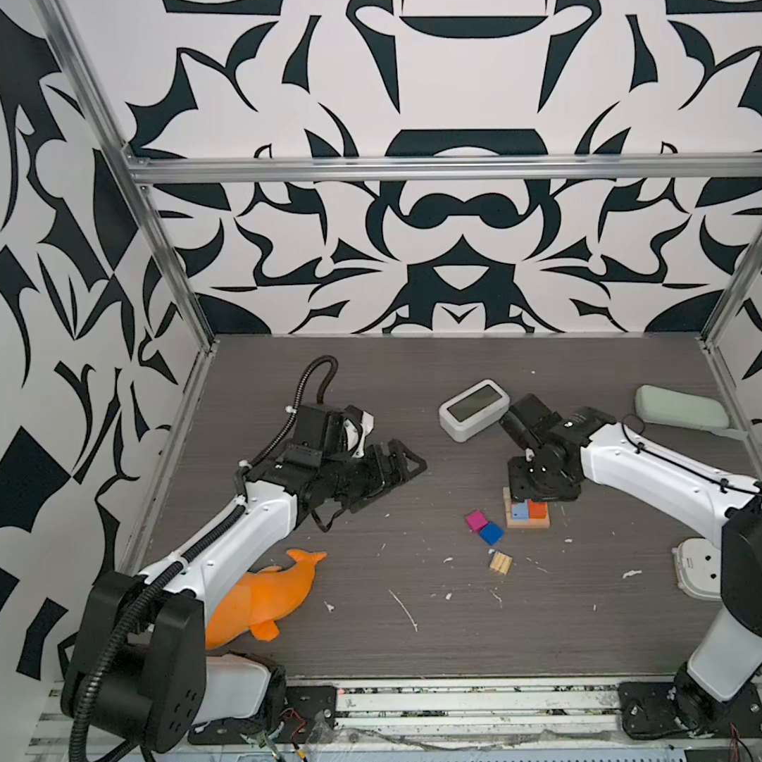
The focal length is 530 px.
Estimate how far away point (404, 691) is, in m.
0.78
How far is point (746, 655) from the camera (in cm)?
56.3
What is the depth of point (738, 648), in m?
0.57
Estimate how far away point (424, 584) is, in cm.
88.4
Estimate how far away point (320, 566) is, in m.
0.90
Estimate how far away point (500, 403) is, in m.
1.06
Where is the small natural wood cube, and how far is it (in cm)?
(500, 563), 88.3 cm
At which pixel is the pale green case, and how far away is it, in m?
(667, 405), 1.083 m
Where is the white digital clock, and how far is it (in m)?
(477, 408), 1.047 m
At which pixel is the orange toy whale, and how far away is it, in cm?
(253, 604), 79.6 cm
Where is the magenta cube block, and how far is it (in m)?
(477, 521), 0.939 m
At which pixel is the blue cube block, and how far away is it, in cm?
(491, 533), 93.1 cm
